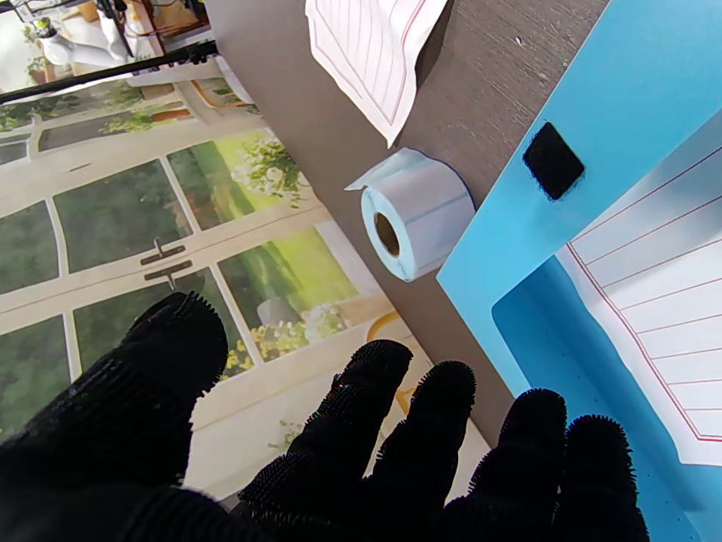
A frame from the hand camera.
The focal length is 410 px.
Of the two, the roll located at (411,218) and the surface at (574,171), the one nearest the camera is the surface at (574,171).
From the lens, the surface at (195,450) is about 46.7 centimeters away.
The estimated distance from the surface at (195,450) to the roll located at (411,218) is 37.2 centimeters.
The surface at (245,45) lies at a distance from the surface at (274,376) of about 57.5 centimeters.
